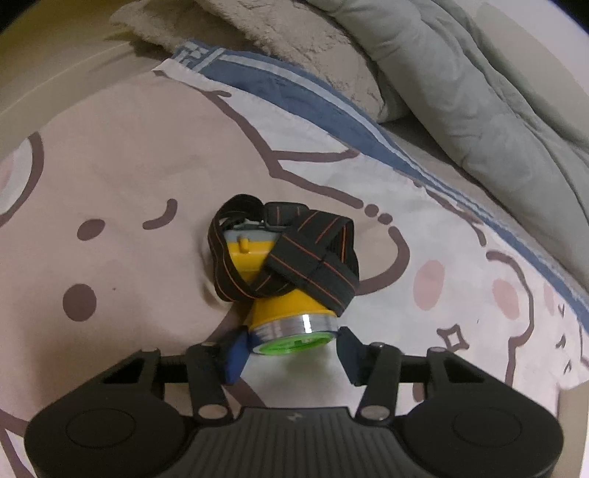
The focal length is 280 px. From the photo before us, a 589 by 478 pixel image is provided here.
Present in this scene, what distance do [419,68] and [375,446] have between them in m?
0.412

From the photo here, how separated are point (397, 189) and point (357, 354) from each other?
20.1 centimetres

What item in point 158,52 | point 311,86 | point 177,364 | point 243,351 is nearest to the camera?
point 177,364

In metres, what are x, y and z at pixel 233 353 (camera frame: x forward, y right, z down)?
(0.110, -0.025, 0.036)

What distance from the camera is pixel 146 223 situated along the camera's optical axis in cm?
17.2

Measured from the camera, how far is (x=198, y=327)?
0.155 metres

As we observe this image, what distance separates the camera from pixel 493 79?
33.2 cm

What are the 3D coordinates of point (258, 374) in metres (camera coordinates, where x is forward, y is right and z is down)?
(0.153, -0.020, 0.063)

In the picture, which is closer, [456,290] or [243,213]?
[243,213]

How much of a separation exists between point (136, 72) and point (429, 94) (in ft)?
1.392

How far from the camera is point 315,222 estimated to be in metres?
0.152

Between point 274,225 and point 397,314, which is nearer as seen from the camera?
point 274,225

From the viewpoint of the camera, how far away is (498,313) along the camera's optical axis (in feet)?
0.695

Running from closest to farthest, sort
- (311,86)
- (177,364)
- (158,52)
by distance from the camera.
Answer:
1. (177,364)
2. (311,86)
3. (158,52)

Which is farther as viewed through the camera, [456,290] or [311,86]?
[311,86]

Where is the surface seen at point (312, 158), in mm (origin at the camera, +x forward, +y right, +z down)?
(248, 18, -105)

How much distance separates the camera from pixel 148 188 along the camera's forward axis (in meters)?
0.184

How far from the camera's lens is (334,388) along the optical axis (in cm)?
16.1

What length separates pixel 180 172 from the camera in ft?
0.656

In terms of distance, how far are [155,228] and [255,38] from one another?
26.9cm

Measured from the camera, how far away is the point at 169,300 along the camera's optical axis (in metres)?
0.156

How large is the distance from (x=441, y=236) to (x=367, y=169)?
0.326ft

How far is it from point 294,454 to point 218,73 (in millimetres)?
358
